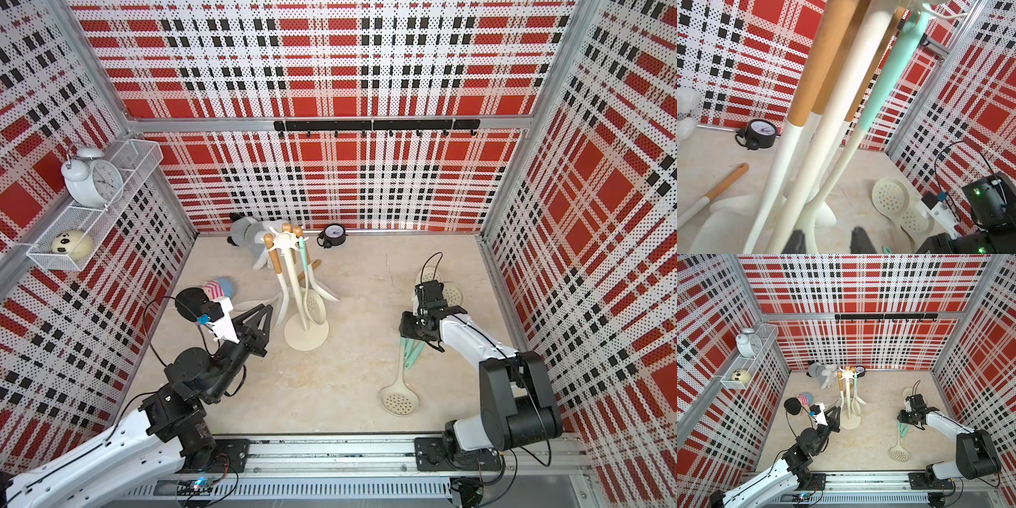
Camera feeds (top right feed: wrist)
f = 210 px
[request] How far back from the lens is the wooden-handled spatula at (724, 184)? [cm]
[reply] 41.9 cm
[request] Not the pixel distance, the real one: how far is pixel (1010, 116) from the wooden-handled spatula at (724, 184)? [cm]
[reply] 81.4 cm
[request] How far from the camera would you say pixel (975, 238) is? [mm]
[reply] 385 mm
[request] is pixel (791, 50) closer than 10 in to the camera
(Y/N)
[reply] N
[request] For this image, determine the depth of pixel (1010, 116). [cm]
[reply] 70.2 cm
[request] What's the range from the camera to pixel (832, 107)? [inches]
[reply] 6.8 in
